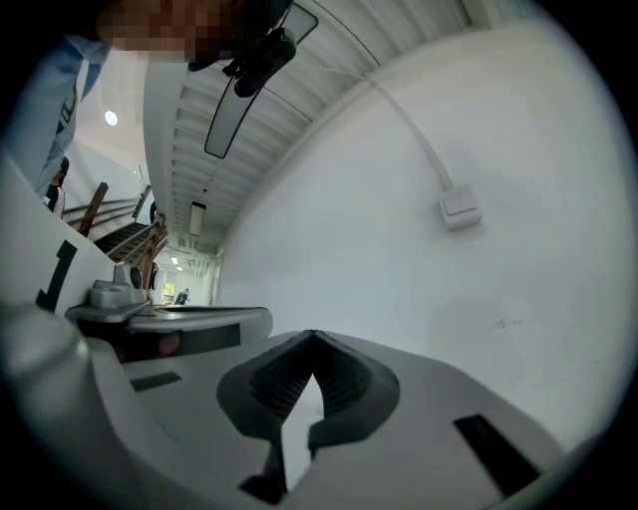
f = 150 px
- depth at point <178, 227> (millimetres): 2549
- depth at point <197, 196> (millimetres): 1803
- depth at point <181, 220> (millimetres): 2357
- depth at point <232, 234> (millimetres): 2154
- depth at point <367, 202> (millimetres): 479
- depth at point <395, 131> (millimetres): 437
